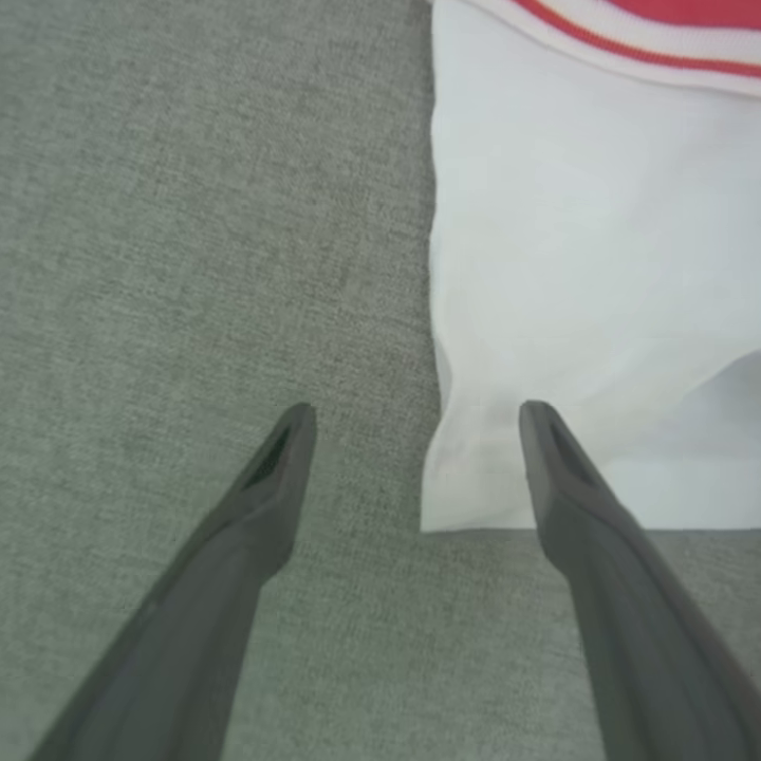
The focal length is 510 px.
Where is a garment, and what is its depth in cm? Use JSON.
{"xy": [720, 276], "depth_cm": 12.3}
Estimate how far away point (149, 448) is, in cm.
10.9
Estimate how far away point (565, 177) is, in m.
0.12
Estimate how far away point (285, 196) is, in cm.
11.5
